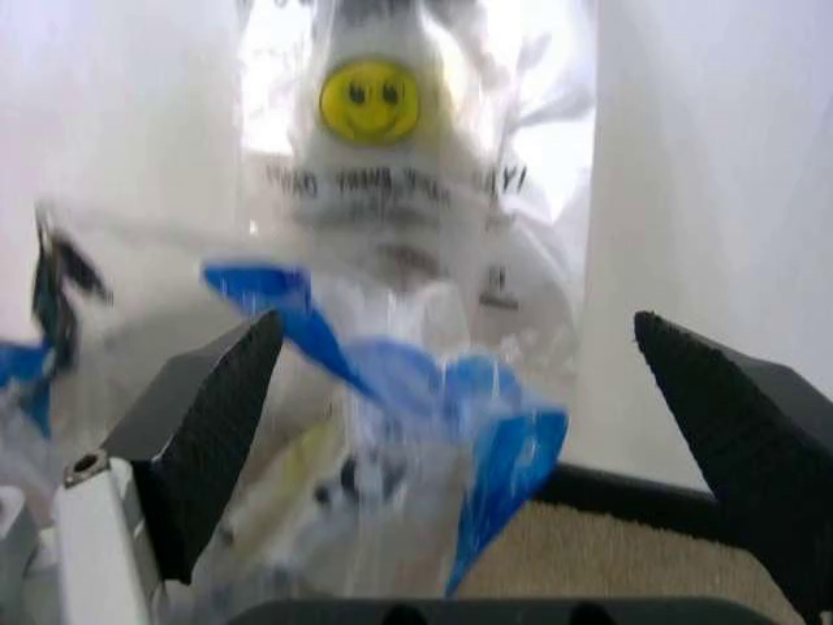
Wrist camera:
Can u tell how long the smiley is 9.3 centimetres
